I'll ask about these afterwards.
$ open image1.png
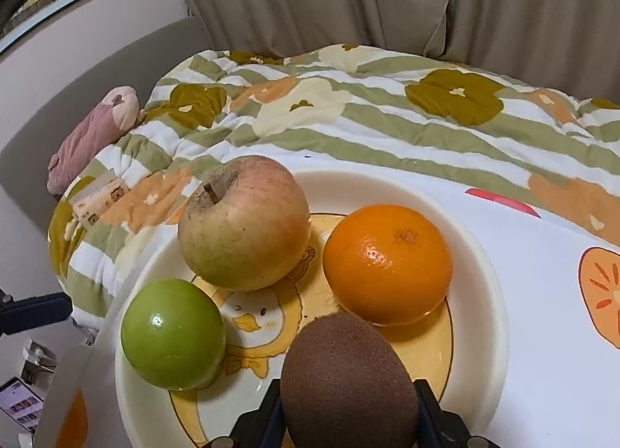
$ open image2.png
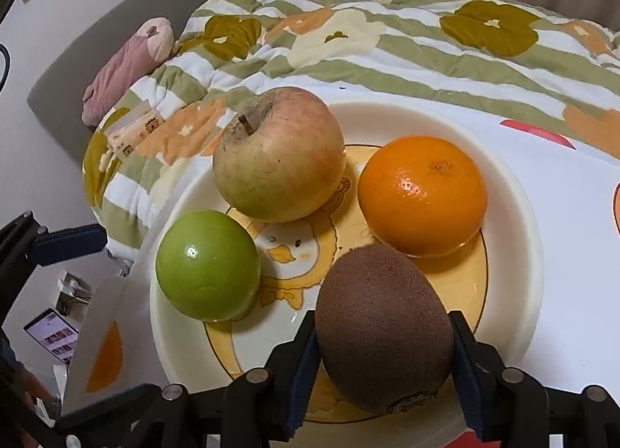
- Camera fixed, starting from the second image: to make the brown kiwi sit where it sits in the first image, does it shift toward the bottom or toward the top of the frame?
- Toward the bottom.
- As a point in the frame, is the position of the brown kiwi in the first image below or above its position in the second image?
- Below.
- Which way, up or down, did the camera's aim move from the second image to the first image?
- Up.
